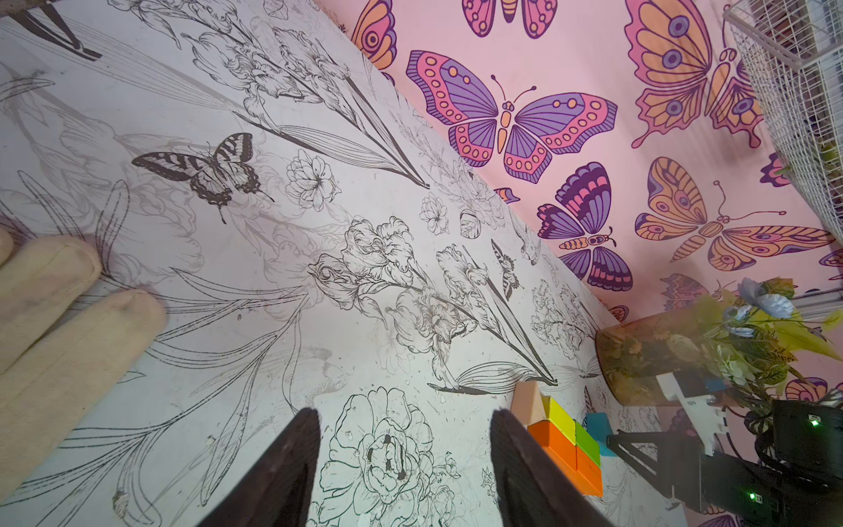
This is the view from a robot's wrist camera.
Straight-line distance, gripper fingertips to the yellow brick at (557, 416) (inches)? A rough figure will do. 14 inches
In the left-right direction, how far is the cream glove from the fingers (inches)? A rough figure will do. 7 inches left
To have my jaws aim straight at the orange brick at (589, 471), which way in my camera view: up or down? Down
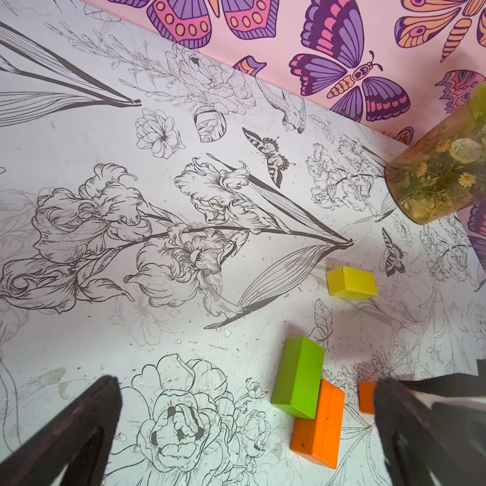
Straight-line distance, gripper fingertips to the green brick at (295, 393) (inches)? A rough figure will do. 7 inches
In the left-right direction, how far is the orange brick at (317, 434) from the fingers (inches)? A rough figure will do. 2 inches right
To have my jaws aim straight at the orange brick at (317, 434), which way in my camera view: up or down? Down
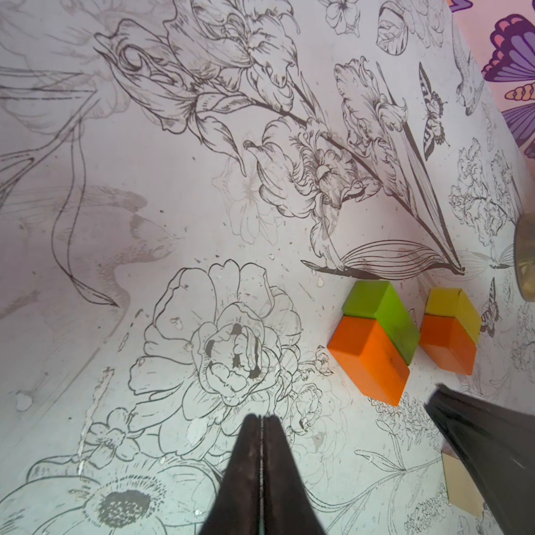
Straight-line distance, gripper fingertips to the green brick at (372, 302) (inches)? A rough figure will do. 6 inches
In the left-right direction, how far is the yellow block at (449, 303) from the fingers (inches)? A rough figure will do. 7 inches right
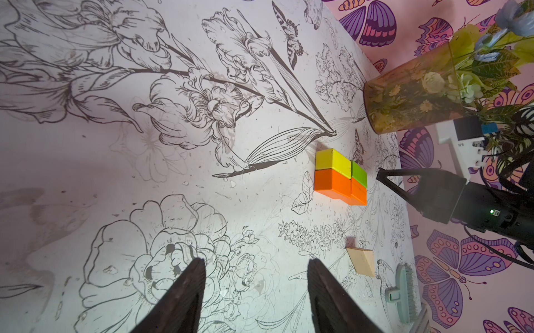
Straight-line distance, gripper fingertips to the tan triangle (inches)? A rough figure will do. 12 inches
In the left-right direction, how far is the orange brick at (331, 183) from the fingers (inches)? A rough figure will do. 4 inches right
